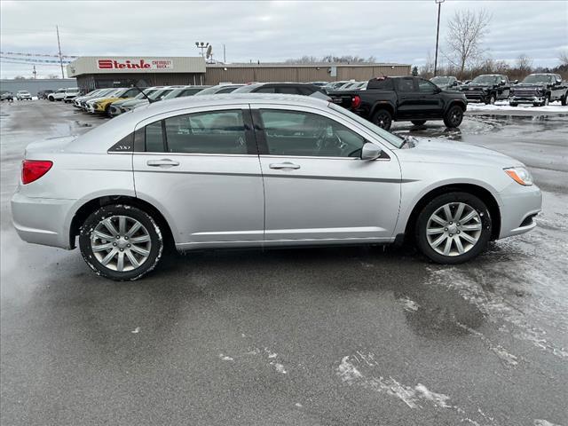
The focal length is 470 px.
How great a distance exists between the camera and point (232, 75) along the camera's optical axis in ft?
204

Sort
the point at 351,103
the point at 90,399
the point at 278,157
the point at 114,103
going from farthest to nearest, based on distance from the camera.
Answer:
the point at 114,103 → the point at 351,103 → the point at 278,157 → the point at 90,399

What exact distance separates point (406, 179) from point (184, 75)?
59957 mm

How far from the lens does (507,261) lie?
4.71 m

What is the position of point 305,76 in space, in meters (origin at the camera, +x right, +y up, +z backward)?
(2.93, 18.36, -63.47)

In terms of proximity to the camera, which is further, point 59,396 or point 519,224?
point 519,224

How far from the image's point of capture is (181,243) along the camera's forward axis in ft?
14.4

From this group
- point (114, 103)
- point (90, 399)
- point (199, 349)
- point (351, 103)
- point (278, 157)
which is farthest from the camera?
point (114, 103)

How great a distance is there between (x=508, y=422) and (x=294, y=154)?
8.85ft

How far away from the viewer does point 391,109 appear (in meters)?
16.3

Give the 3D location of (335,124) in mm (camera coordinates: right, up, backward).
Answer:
(491, 836, -4457)

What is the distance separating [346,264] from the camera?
187 inches

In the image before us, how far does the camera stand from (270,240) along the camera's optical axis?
4.40 meters

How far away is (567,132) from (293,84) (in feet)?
31.1

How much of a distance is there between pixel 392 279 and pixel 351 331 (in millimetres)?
1044

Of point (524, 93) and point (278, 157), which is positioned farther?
point (524, 93)

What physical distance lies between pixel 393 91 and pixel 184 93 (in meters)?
10.2

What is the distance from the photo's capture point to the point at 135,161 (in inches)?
166

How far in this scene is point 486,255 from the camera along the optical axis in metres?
4.89

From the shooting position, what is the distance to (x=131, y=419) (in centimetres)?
265

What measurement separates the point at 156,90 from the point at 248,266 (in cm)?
2339

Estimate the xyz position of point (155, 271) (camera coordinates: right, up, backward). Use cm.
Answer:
(-128, -58, -471)
